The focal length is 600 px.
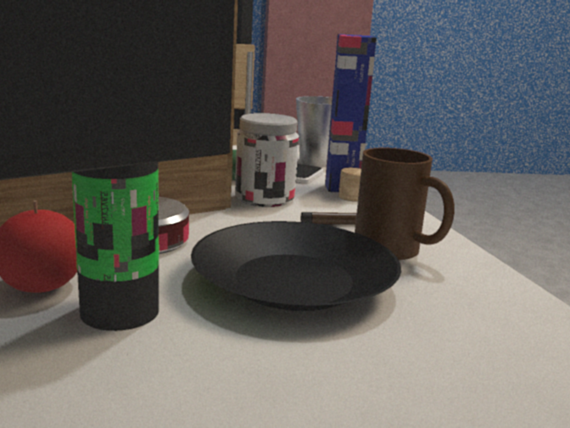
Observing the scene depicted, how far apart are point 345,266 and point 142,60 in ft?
1.05

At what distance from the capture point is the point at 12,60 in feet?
0.84

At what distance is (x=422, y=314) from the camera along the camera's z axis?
1.608ft

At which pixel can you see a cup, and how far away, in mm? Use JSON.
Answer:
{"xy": [313, 129], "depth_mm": 907}

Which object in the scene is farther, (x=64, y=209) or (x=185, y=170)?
(x=185, y=170)

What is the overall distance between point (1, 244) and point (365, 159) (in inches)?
13.13

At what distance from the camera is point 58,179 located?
1.941 feet

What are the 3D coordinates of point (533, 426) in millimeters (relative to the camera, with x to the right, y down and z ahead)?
(149, 127, 363)

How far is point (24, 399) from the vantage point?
1.163 ft

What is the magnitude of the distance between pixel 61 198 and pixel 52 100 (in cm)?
34.9

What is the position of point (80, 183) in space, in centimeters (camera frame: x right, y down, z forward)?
(-13.9, -2.0, 40.4)

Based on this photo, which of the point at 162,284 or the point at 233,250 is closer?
the point at 162,284

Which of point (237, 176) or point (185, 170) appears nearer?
point (185, 170)

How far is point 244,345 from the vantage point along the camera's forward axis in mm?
428

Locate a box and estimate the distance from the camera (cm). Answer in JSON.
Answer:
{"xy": [349, 105], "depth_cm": 76.8}

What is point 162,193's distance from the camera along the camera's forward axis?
2.161 ft

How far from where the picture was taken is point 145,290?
1.435 ft

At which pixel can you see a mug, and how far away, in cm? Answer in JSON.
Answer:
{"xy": [399, 199], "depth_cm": 57.5}

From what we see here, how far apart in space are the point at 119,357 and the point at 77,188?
0.12 meters

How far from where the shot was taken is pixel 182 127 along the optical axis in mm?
319

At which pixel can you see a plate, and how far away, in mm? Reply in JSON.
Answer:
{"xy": [295, 264], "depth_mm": 560}
